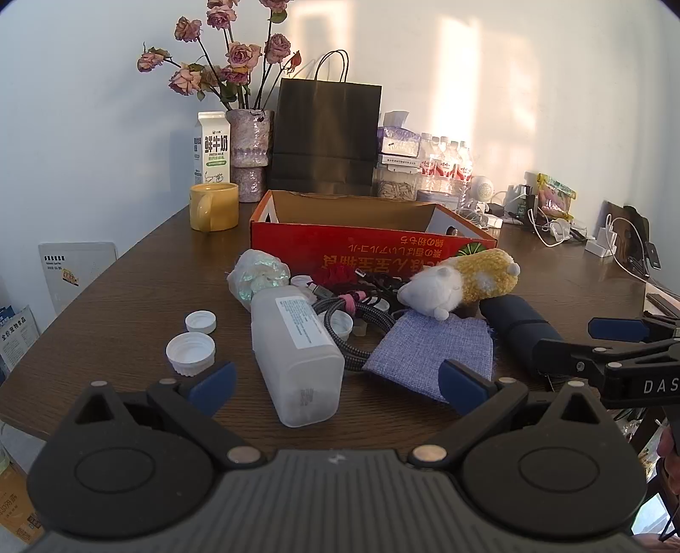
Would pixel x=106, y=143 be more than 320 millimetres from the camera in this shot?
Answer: yes
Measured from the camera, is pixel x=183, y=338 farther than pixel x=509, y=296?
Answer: no
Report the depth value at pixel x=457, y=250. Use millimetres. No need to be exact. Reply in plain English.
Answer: Measured from the camera, pixel x=457, y=250 is 400 millimetres away.
